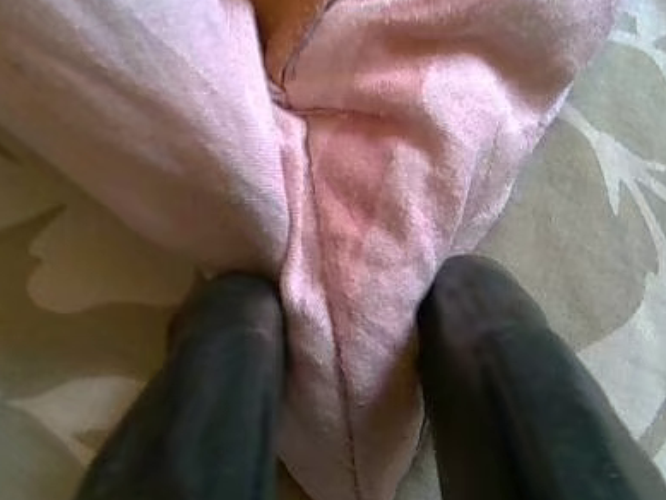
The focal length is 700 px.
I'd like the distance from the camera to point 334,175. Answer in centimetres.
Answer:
About 9.5 centimetres.
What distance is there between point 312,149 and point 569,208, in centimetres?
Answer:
About 4.6 centimetres.
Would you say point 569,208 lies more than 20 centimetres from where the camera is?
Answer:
No.
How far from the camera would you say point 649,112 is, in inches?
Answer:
About 4.8 inches.
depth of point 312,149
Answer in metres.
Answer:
About 0.097 metres.
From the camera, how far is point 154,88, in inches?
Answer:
About 3.1 inches.
